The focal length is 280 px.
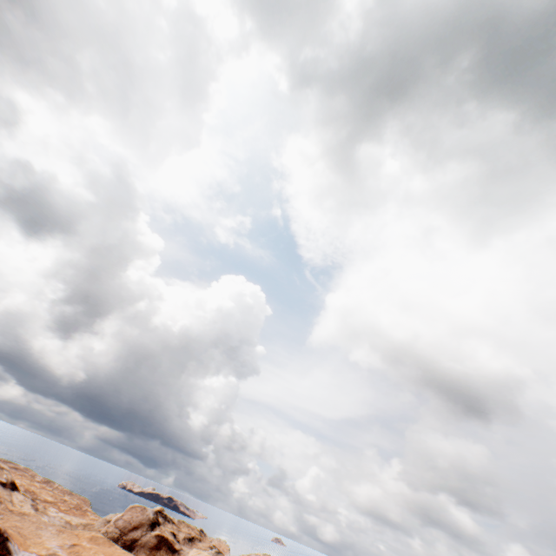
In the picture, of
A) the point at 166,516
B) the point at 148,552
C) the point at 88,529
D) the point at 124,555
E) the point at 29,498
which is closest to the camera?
the point at 124,555

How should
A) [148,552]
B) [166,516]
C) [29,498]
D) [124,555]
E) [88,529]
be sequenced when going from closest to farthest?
[124,555] → [29,498] → [148,552] → [88,529] → [166,516]

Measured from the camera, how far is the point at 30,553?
63.0ft

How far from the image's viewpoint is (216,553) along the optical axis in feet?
122

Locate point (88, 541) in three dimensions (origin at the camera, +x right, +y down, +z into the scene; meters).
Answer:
(-17.32, 24.05, 25.36)

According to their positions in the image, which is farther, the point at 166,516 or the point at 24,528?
the point at 166,516

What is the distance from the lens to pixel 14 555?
723 inches

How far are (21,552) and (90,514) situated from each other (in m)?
35.6

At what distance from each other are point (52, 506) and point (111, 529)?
36.4 feet

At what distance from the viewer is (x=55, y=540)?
77.5 feet

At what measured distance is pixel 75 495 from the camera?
48.5 meters

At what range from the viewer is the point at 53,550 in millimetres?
21797

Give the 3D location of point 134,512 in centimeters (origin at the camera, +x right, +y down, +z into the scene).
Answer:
(-2074, 3389, 4009)

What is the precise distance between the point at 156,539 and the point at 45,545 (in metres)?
19.7

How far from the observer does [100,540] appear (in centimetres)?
2675

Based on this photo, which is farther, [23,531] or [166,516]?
[166,516]

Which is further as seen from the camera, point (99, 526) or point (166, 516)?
point (166, 516)

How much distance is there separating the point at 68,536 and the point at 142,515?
713 inches

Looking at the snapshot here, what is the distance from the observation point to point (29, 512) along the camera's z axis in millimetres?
27219

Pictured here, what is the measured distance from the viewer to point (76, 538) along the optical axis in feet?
82.3

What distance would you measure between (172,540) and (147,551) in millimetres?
3028

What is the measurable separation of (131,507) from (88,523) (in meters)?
5.52

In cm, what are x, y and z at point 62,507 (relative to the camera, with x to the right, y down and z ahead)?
(-3317, 3531, 4272)
